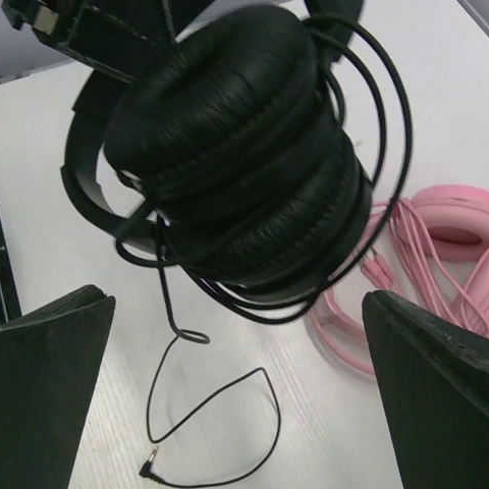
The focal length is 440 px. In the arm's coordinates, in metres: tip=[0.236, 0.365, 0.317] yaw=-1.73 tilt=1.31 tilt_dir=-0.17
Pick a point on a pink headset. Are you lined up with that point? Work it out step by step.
Pink headset: at (467, 255)
Where the gripper would land if lowered vertically: (235, 296)
Error right in the picture ≈ 0.241 m
Error up in the picture ≈ 0.135 m
Picture right, in the arm's axes = (cos(yaw), sin(yaw)) = (cos(-1.73), sin(-1.73)) = (-0.159, -0.987)
Picture up, in the arm's axes = (-sin(yaw), cos(yaw)) = (0.987, -0.159)
Move = error right × picture right + error up × picture up = 0.241 × (-0.159, -0.987) + 0.135 × (0.987, -0.159) = (0.095, -0.259) m
Target = tip + move = (0.236, 0.365) + (0.095, -0.259) = (0.331, 0.106) m
Length of the move = √(0.095² + (-0.259)²) = 0.276 m
Lined up (within 0.02 m)? 0.276 ≥ 0.02, so no
